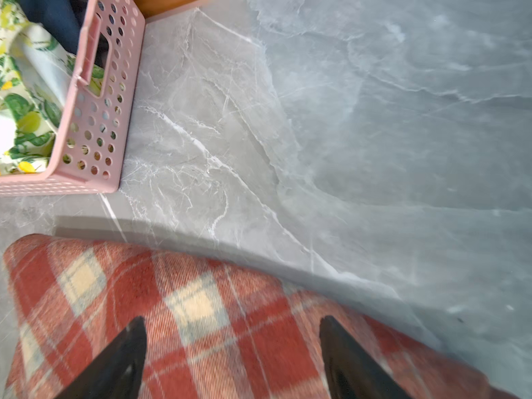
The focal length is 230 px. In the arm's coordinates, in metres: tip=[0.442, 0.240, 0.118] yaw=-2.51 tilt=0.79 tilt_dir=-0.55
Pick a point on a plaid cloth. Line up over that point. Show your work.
Plaid cloth: at (232, 324)
Where the gripper would land: (272, 295)
Offset right in the picture: about -0.034 m
Offset up in the picture: about -0.022 m
Picture right, in the arm's axes = (cos(yaw), sin(yaw)) = (cos(-2.51), sin(-2.51)) = (-0.807, -0.590)
Picture up, in the arm's axes = (-sin(yaw), cos(yaw)) = (0.590, -0.807)
Move = offset right * picture right + offset up * picture up = -0.034 * (-0.807, -0.590) + (-0.022) * (0.590, -0.807) = (0.014, 0.038) m
Goal = tip + move = (0.442, 0.240) + (0.014, 0.038) = (0.456, 0.278) m
Distance to move = sqrt(0.014^2 + 0.038^2) = 0.040 m
Lined up already (within 0.02 m)? 0.040 >= 0.02, so no
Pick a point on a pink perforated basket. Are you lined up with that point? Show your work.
Pink perforated basket: at (85, 166)
Where the gripper would land: (272, 295)
Offset right in the picture: about -0.176 m
Offset up in the picture: about 0.112 m
Picture right, in the arm's axes = (cos(yaw), sin(yaw)) = (cos(-2.51), sin(-2.51)) = (-0.807, -0.590)
Picture up, in the arm's axes = (-sin(yaw), cos(yaw)) = (0.590, -0.807)
Move = offset right * picture right + offset up * picture up = -0.176 * (-0.807, -0.590) + 0.112 * (0.590, -0.807) = (0.208, 0.013) m
Goal = tip + move = (0.442, 0.240) + (0.208, 0.013) = (0.650, 0.253) m
Distance to move = sqrt(0.208^2 + 0.013^2) = 0.208 m
Lined up (within 0.02 m)? 0.208 >= 0.02, so no
